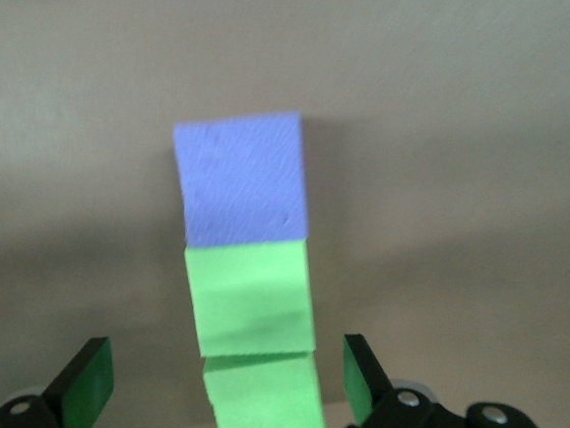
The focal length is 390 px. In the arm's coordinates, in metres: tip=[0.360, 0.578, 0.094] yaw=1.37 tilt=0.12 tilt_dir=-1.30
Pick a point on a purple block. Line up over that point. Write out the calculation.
Purple block: pixel (241, 179)
Going straight down, the gripper lands at: (242, 300)
Error right in the picture ≈ 0.002 m
Error up in the picture ≈ 0.064 m
Picture right, in the arm's axes = (cos(yaw), sin(yaw)) = (cos(1.37), sin(1.37)) = (0.199, 0.980)
Picture up, in the arm's axes = (-sin(yaw), cos(yaw)) = (-0.980, 0.199)
Move = error right · picture right + error up · picture up = 0.002 · (0.199, 0.980) + 0.064 · (-0.980, 0.199) = (-0.062, 0.015) m
New position = tip + move = (0.360, 0.578) + (-0.062, 0.015) = (0.298, 0.593) m
Distance to move = √((-0.062)² + 0.015²) = 0.064 m
Lined up before the move (within 0.02 m)? 0.064 ≥ 0.02, so no
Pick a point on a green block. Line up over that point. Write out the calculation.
Green block: pixel (249, 298)
Going straight down, the gripper lands at: (242, 300)
Error right in the picture ≈ 0.004 m
Error up in the picture ≈ 0.001 m
Picture right, in the arm's axes = (cos(yaw), sin(yaw)) = (cos(1.37), sin(1.37)) = (0.199, 0.980)
Picture up, in the arm's axes = (-sin(yaw), cos(yaw)) = (-0.980, 0.199)
Move = error right · picture right + error up · picture up = 0.004 · (0.199, 0.980) + 0.001 · (-0.980, 0.199) = (0.000, 0.004) m
New position = tip + move = (0.360, 0.578) + (0.000, 0.004) = (0.360, 0.582) m
Distance to move = √(0.000² + 0.004²) = 0.004 m
Lined up before the move (within 0.02 m)? 0.004 < 0.02, so yes
